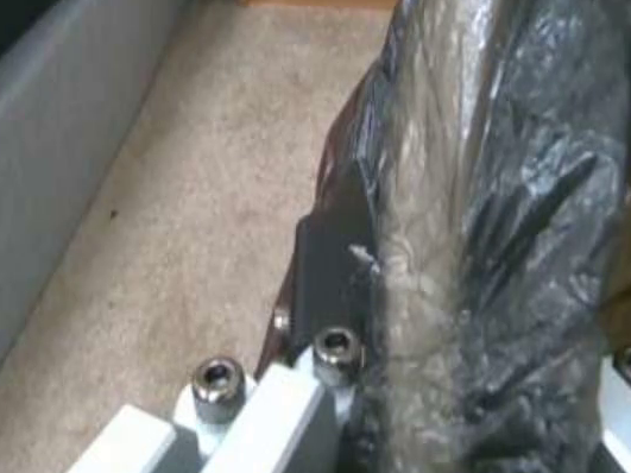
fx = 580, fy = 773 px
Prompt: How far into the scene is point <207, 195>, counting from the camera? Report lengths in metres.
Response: The depth is 0.720 metres.

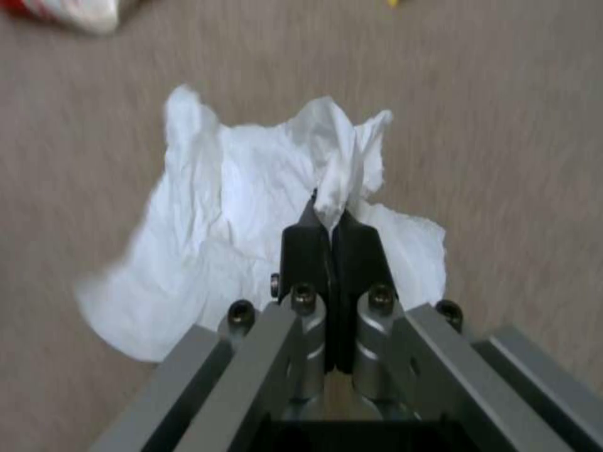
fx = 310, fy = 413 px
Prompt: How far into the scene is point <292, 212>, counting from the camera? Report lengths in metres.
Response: The depth is 0.156 metres.

